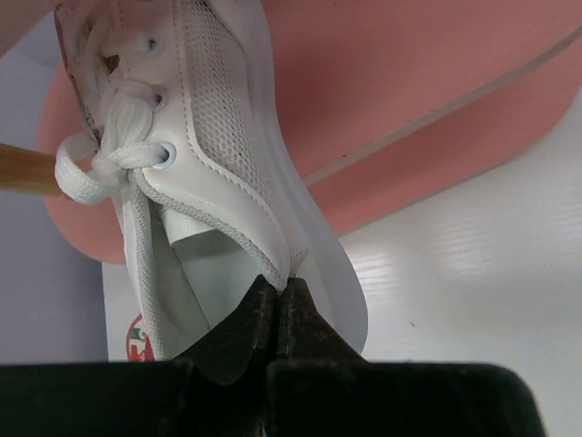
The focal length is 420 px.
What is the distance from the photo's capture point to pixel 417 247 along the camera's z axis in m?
0.379

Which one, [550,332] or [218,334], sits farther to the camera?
[550,332]

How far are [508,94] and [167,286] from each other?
0.310 metres

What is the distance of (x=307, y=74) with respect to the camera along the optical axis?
0.225 metres

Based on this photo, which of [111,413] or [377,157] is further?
[377,157]

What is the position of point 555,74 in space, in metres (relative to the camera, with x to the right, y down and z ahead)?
(0.204, -0.111, 0.322)

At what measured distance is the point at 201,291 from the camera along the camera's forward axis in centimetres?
16.1

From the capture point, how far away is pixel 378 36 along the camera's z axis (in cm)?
21.0

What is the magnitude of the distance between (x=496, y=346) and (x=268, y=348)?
1.066 feet

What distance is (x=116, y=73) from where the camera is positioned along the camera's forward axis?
0.138 meters

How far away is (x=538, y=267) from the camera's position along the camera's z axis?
0.336 meters

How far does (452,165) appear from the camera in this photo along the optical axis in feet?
1.147

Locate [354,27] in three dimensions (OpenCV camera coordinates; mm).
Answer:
(32, -97, 216)

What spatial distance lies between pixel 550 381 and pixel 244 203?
12.78 inches

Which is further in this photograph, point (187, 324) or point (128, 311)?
point (128, 311)

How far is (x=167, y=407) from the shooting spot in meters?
0.034

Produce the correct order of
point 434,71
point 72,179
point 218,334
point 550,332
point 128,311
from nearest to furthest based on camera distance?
1. point 218,334
2. point 72,179
3. point 434,71
4. point 550,332
5. point 128,311

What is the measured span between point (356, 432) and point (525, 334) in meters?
0.367

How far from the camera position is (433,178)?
35.6 centimetres

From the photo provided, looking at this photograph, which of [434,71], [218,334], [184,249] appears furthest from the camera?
[434,71]

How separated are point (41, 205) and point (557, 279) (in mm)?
568

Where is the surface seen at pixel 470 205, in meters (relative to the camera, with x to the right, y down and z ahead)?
(0.157, -0.012, 0.364)

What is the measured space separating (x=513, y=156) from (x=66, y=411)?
0.387 metres
